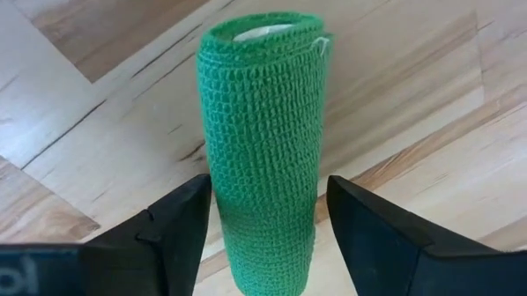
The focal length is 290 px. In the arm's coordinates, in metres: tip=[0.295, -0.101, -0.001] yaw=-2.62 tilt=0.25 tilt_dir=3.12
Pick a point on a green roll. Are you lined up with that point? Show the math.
Green roll: pixel (263, 190)
Spot straight below the gripper: (273, 189)
Offset right in the image ≈ -0.008 m
Offset up in the image ≈ 0.013 m
Image right, in the arm's axes = (cos(yaw), sin(yaw)) = (cos(-2.62), sin(-2.62)) = (-0.867, -0.498)
Image up, in the arm's axes = (-sin(yaw), cos(yaw)) = (0.498, -0.867)
Move = offset right × image right + offset up × image up = -0.008 × (-0.867, -0.498) + 0.013 × (0.498, -0.867) = (0.013, -0.007) m
Goal = tip + move = (0.295, -0.101) + (0.013, -0.007) = (0.308, -0.108) m
Distance to move = √(0.013² + (-0.007)²) = 0.015 m
Lined up (within 0.02 m)? 0.015 < 0.02, so yes
